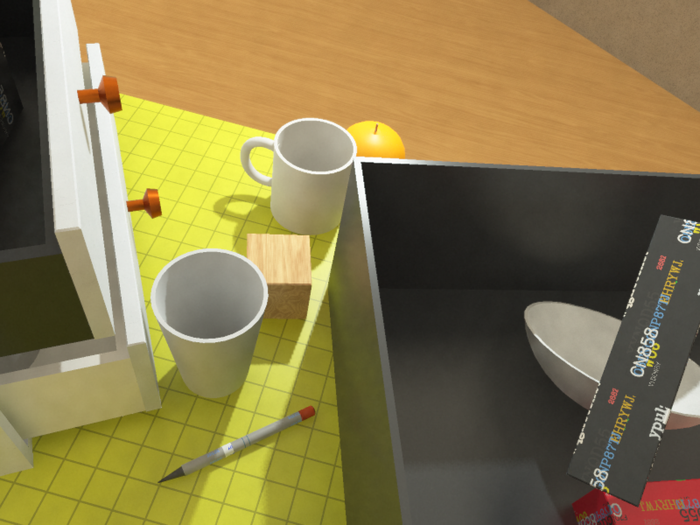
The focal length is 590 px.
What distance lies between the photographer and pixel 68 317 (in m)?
0.345

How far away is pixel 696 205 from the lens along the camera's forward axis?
526 mm

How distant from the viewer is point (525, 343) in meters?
0.572

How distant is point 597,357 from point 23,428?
1.635 ft

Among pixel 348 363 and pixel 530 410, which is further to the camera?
pixel 530 410

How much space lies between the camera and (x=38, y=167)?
446 millimetres

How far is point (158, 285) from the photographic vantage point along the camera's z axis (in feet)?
1.392

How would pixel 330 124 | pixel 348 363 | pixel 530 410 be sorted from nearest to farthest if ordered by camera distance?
pixel 348 363
pixel 530 410
pixel 330 124

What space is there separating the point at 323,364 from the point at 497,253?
19.4cm

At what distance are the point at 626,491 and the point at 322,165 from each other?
0.421 metres

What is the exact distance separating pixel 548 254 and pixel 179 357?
1.149ft

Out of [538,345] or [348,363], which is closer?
[348,363]

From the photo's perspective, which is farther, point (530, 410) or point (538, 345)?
point (530, 410)

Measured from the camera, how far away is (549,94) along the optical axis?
2.527m

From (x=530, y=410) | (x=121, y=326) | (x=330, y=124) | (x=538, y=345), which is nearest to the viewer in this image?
(x=121, y=326)

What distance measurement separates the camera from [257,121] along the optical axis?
214.0 centimetres

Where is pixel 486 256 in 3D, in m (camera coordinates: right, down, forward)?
(0.129, -0.005, 0.560)

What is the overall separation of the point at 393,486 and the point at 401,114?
210.4 centimetres

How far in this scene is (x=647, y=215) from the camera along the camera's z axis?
0.532 meters

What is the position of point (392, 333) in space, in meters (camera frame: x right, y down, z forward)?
(0.040, 0.067, 0.556)

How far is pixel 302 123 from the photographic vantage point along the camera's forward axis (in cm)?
59.8

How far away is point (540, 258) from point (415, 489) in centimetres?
24.8

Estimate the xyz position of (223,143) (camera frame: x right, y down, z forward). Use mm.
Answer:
(-147, -138, 685)
